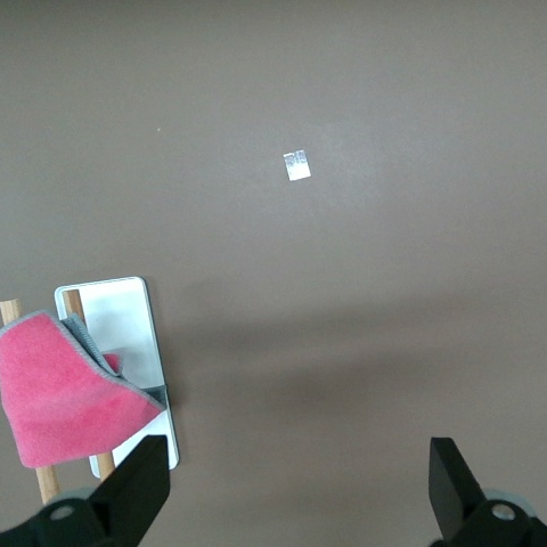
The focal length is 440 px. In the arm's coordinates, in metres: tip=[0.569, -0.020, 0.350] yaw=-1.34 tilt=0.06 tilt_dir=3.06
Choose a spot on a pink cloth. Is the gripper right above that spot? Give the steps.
Pink cloth: at (68, 409)
Where the gripper would land: (326, 287)
Offset right in the image ≈ -0.238 m
Offset up in the image ≈ -0.089 m
Image right, in the arm's axes = (cos(yaw), sin(yaw)) = (cos(-1.34), sin(-1.34)) = (0.229, -0.973)
Image up, in the arm's axes = (-sin(yaw), cos(yaw)) = (0.973, 0.229)
Move = offset right × image right + offset up × image up = -0.238 × (0.229, -0.973) + (-0.089) × (0.973, 0.229) = (-0.141, 0.211) m
Target = tip + move = (0.569, -0.020) + (-0.141, 0.211) = (0.428, 0.191) m
Length of the move = √((-0.141)² + 0.211²) = 0.254 m
Lined up (within 0.02 m)? 0.254 ≥ 0.02, so no
